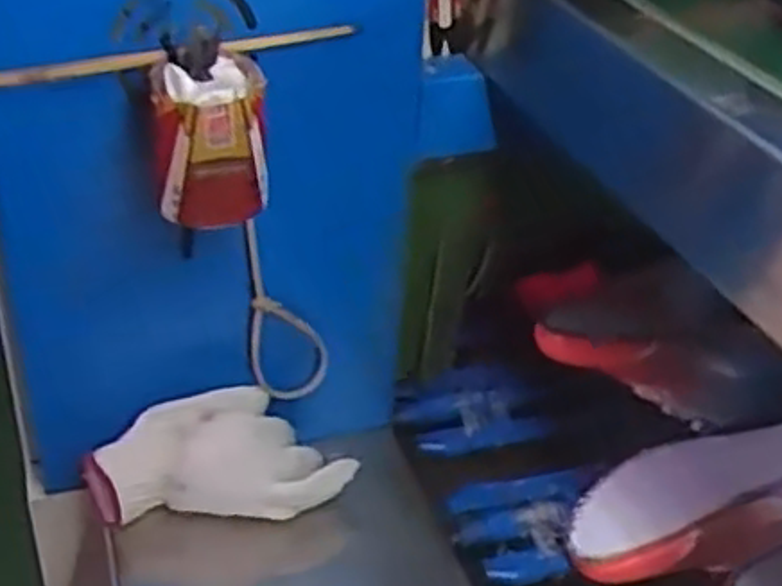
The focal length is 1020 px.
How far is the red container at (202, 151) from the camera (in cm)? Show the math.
Opposite edges: (223, 51), (232, 227)
True span ~ 10.5 cm
Span in pixels = sqrt((232 - 223)**2 + (227 - 51)**2) = 176 px
Distance from the camera = focal length * true span / span in pixels = 1020 * 10.5 / 176 = 60.9 cm
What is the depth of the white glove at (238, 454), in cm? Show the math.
Opposite edges: (83, 468), (360, 463)
True span ~ 20.1 cm
Span in pixels = sqrt((360 - 83)**2 + (468 - 463)**2) = 277 px
Distance from the camera = focal length * true span / span in pixels = 1020 * 20.1 / 277 = 74.0 cm
